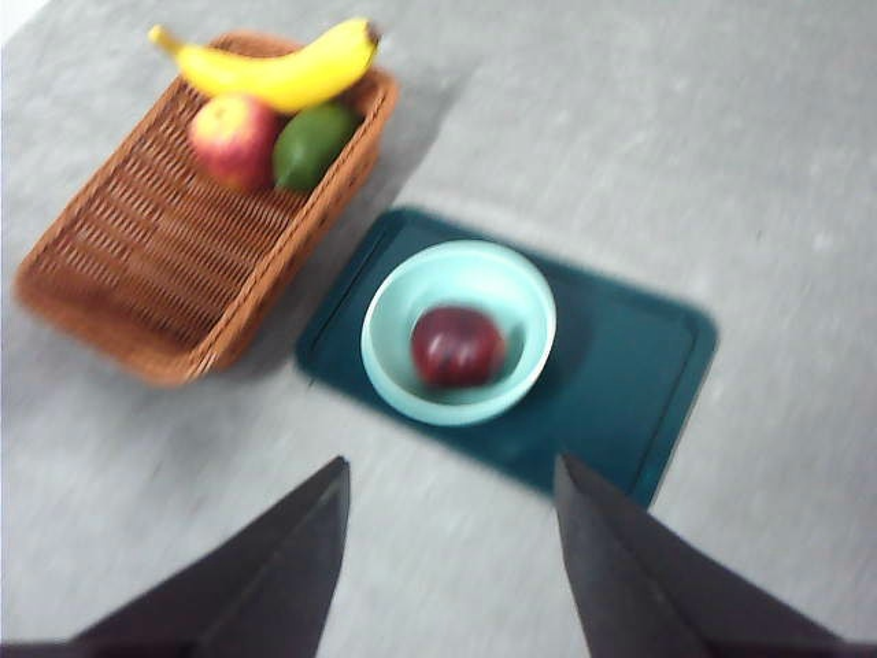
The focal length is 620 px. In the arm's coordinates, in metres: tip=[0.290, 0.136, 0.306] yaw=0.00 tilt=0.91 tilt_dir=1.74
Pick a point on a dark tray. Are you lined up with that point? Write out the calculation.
Dark tray: pixel (632, 369)
Going straight down, the gripper lands at: (549, 611)
Error right in the image ≈ 0.067 m
Error up in the image ≈ 0.145 m
Image right, in the arm's axes = (cos(yaw), sin(yaw)) = (cos(0.00), sin(0.00)) = (1.000, 0.000)
Image up, in the arm's axes = (-sin(yaw), cos(yaw)) = (0.000, 1.000)
Move = error right × image right + error up × image up = 0.067 × (1.000, 0.000) + 0.145 × (0.000, 1.000) = (0.067, 0.145) m
New position = tip + move = (0.290, 0.136) + (0.067, 0.145) = (0.357, 0.281) m
Distance to move = √(0.067² + 0.145²) = 0.160 m
Lined up (within 0.02 m)? 0.160 ≥ 0.02, so no
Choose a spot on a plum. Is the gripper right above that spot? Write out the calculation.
Plum: pixel (456, 346)
Going straight down, the gripper lands at: (549, 611)
Error right in the image ≈ -0.040 m
Error up in the image ≈ 0.142 m
Image right, in the arm's axes = (cos(yaw), sin(yaw)) = (cos(0.00), sin(0.00)) = (1.000, 0.000)
Image up, in the arm's axes = (-sin(yaw), cos(yaw)) = (0.000, 1.000)
Move = error right × image right + error up × image up = -0.040 × (1.000, 0.000) + 0.142 × (0.000, 1.000) = (-0.040, 0.142) m
New position = tip + move = (0.290, 0.136) + (-0.040, 0.142) = (0.250, 0.278) m
Distance to move = √((-0.040)² + 0.142²) = 0.148 m
Lined up (within 0.02 m)? 0.148 ≥ 0.02, so no
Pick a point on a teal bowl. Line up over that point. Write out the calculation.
Teal bowl: pixel (396, 299)
Going straight down, the gripper lands at: (549, 611)
Error right in the image ≈ -0.082 m
Error up in the image ≈ 0.186 m
Image right, in the arm's axes = (cos(yaw), sin(yaw)) = (cos(0.00), sin(0.00)) = (1.000, 0.000)
Image up, in the arm's axes = (-sin(yaw), cos(yaw)) = (0.000, 1.000)
Move = error right × image right + error up × image up = -0.082 × (1.000, 0.000) + 0.186 × (0.000, 1.000) = (-0.082, 0.186) m
New position = tip + move = (0.290, 0.136) + (-0.082, 0.186) = (0.208, 0.322) m
Distance to move = √((-0.082)² + 0.186²) = 0.203 m
Lined up before the move (within 0.02 m)? 0.203 ≥ 0.02, so no
